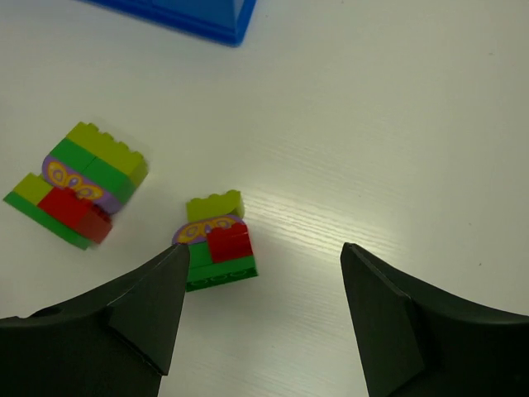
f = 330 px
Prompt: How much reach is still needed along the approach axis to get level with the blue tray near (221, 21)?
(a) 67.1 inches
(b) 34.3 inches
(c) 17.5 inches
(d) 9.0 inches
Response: (d)

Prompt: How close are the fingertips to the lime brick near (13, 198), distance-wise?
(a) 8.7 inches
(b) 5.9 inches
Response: (a)

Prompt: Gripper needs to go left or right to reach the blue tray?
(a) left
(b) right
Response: (a)

